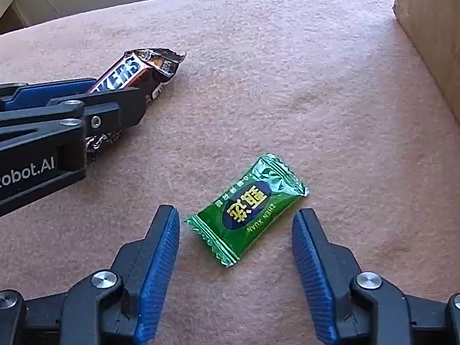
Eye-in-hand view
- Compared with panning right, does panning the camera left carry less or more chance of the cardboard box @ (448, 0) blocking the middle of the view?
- Less
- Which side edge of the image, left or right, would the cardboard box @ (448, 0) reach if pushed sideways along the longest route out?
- Left
